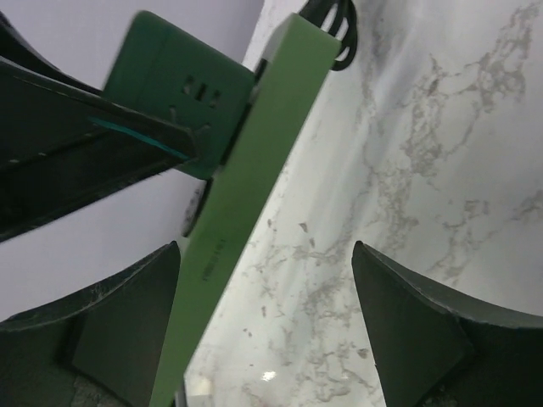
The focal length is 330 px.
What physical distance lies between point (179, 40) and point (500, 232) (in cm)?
15.9

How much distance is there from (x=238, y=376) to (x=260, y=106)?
27.4 cm

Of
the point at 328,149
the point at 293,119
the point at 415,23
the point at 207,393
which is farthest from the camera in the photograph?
the point at 207,393

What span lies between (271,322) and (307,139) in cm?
16.8

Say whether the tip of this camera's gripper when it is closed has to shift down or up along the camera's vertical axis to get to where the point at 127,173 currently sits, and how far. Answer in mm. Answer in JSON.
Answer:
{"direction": "up", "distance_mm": 33}

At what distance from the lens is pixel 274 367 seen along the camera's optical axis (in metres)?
0.273

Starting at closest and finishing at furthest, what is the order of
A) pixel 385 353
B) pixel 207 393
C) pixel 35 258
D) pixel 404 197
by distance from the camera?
pixel 385 353 → pixel 404 197 → pixel 207 393 → pixel 35 258

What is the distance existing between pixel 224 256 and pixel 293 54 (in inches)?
4.06

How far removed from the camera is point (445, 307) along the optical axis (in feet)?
0.252

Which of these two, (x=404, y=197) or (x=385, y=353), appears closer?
(x=385, y=353)

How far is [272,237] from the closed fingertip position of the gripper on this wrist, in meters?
0.175

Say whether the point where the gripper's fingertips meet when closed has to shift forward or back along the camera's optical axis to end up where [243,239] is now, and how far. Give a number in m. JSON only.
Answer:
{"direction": "forward", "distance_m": 0.019}

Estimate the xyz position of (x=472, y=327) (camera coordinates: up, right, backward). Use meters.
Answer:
(-0.023, 0.038, -0.062)

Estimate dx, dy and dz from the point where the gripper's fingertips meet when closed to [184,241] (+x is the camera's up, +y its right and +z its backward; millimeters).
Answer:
(2, -42, -23)

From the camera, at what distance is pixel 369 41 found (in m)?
0.256

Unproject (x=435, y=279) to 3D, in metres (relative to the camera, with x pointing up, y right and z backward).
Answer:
(-0.038, 0.083, -0.166)

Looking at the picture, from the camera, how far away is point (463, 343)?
6.5 centimetres

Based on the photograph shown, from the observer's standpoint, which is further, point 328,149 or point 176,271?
point 328,149

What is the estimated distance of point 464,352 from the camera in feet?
0.211

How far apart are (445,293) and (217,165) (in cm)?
10.8

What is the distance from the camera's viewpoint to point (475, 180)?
0.159 meters

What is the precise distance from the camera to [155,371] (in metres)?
0.117

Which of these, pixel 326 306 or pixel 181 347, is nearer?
pixel 181 347

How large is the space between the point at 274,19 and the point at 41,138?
1.357ft

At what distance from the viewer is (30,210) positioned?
12.3cm

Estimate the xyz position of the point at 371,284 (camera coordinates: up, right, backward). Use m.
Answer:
(-0.030, 0.037, -0.123)

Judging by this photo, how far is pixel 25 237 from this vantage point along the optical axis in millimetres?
606
